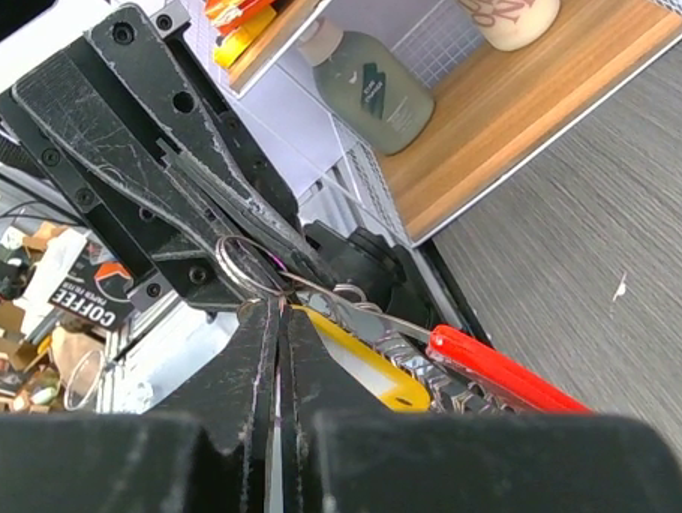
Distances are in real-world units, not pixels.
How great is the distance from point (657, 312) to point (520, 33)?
1.051 feet

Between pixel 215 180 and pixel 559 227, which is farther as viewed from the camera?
pixel 559 227

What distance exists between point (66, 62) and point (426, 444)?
193mm

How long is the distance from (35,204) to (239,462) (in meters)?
0.72

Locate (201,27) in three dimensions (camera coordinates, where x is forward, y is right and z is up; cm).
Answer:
(60.0, -14.6, 23.9)

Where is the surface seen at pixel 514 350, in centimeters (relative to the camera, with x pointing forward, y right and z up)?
(46.2, 13.2, -7.2)

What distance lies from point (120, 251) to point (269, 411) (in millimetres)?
160

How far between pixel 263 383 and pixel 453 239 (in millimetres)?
487

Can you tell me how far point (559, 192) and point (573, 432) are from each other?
0.51 m

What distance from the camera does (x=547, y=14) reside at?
1.928 feet

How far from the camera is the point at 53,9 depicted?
0.20m

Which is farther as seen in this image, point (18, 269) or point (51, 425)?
point (18, 269)

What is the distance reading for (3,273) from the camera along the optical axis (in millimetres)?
1259

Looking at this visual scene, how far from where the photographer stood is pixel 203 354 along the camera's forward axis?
76.9cm

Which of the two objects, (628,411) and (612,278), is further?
(612,278)

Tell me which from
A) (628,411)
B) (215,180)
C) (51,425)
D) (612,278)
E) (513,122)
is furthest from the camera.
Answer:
(513,122)

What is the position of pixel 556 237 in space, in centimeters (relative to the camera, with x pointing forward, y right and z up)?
(48.6, 17.2, 1.5)

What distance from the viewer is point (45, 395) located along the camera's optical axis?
296.1 cm

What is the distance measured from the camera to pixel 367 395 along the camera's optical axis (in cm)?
9.0

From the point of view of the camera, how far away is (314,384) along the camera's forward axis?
93 millimetres

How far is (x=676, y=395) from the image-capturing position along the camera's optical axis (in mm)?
372

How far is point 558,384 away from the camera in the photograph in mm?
426

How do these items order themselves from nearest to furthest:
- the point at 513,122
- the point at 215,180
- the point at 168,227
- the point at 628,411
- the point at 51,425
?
1. the point at 51,425
2. the point at 215,180
3. the point at 168,227
4. the point at 628,411
5. the point at 513,122
